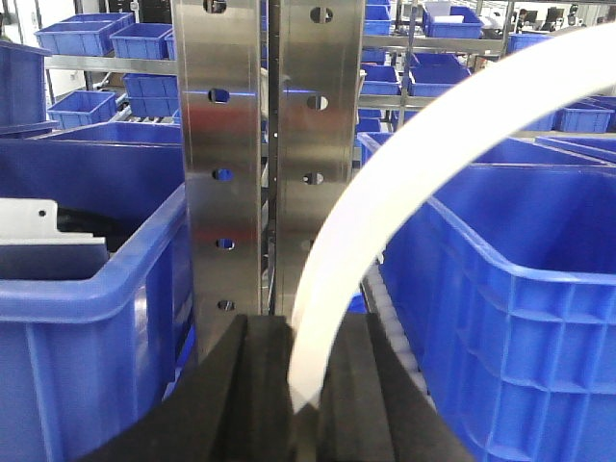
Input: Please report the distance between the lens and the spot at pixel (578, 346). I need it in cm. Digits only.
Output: 27.2
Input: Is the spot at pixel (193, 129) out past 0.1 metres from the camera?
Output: yes
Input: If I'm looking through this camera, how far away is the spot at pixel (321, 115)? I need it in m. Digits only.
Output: 0.301
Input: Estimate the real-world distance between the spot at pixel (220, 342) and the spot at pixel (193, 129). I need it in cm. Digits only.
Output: 20.1
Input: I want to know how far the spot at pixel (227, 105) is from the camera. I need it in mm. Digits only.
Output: 275
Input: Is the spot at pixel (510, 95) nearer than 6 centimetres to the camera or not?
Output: no
